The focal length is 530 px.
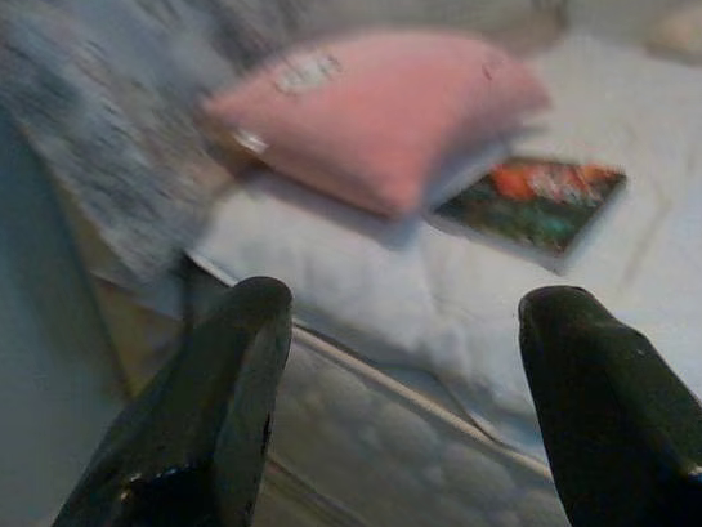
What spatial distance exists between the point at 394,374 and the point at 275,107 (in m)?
0.295

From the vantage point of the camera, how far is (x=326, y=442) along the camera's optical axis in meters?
0.556

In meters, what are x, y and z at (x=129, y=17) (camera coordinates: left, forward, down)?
(0.223, 0.534, -0.248)

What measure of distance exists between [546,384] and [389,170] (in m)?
0.414

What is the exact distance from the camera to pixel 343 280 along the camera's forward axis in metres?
0.498

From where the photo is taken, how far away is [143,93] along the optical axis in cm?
55.3

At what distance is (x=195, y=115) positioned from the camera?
0.608 meters

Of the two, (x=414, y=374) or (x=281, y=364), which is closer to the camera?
(x=281, y=364)

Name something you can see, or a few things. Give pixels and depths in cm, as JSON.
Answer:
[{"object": "pillow", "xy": [378, 106], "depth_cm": 52.1}]

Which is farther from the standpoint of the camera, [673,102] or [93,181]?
[673,102]

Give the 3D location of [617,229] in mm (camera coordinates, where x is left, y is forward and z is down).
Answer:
(-258, 501, -32)

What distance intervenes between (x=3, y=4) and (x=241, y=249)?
11.31 inches

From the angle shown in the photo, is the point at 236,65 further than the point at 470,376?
Yes

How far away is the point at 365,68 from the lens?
0.560 metres

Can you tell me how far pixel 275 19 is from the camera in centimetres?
67.3

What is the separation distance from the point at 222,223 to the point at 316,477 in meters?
0.307

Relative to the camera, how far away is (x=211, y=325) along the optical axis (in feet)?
0.264

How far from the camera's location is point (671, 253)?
1.534 ft
